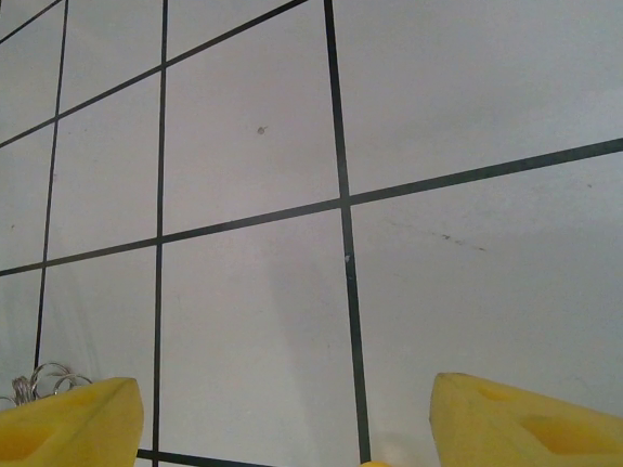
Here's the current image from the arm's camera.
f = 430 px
How far is the tile located at [250, 132] laterally from where the fingertips are? Use a full sentence. To line the gripper up with the tile located at [250, 132], it needs to move 14 mm to the left.
